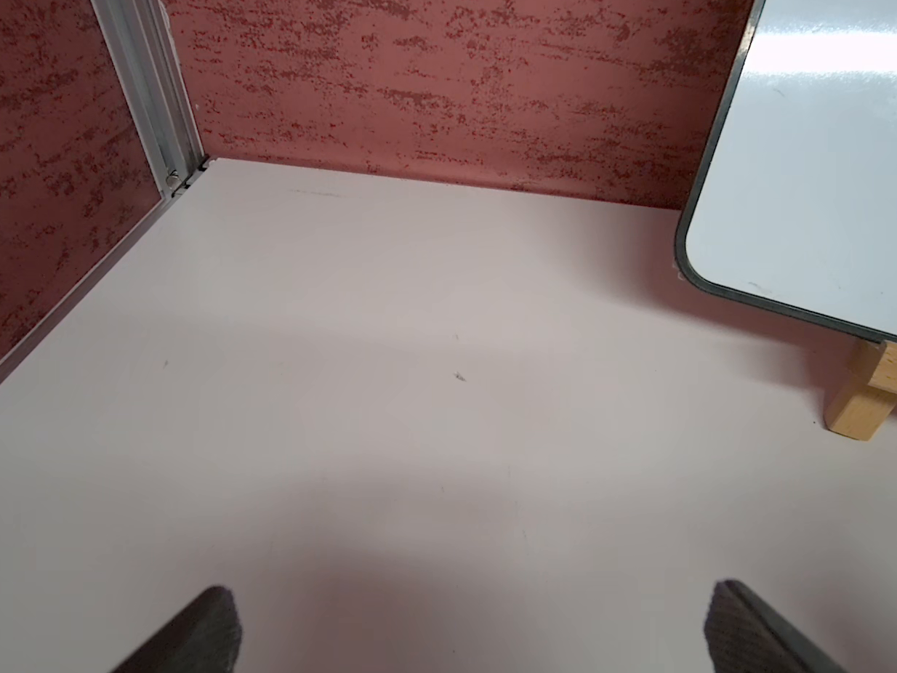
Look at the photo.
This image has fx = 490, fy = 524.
Question: How far is it, along the gripper's heading, from the fingertips to the wooden stand at pixel (853, 415)? Tell me briefly.
Answer: Roughly 0.144m.

Question: To grab the wooden stand at pixel (853, 415), do I steer left or right? Tell me briefly.
Answer: Right, as far as I can tell.

